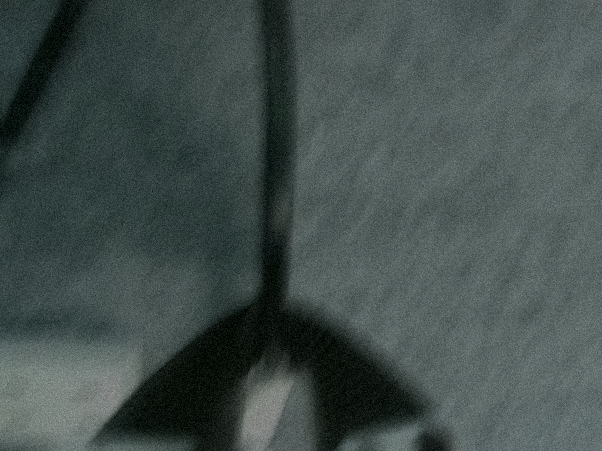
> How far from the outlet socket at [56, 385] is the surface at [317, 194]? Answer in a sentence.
The distance is about 3.9 inches.
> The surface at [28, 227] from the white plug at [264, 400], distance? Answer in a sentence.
My estimate is 3.6 inches.
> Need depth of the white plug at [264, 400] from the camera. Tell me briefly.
Looks like 4.8 inches.
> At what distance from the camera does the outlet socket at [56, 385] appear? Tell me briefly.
Around 5.1 inches.
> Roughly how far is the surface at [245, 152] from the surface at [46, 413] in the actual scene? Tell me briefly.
Estimated: 4.0 inches.
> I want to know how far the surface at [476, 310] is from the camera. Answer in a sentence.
The surface at [476, 310] sits about 5.8 inches away.
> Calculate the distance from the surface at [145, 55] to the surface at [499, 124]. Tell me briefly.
Roughly 4.2 inches in a straight line.
